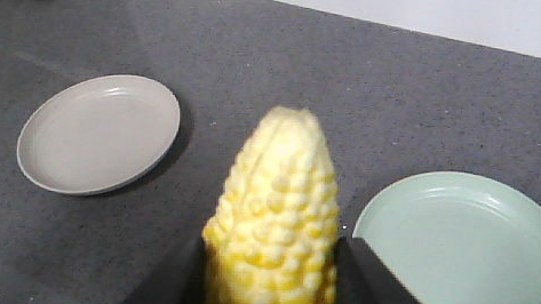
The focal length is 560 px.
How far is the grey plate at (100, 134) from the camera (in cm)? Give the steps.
Actual span ≈ 19.9 cm
Endpoints: (21, 168), (177, 103)
Apparent span = √((177 - 21)² + (168 - 103)²) = 169 px
Distance = focal length · actual span / apparent span = 560 · 19.9 / 169 = 65.9 cm
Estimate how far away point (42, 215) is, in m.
0.638
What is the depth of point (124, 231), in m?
0.610
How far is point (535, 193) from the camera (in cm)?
58.8
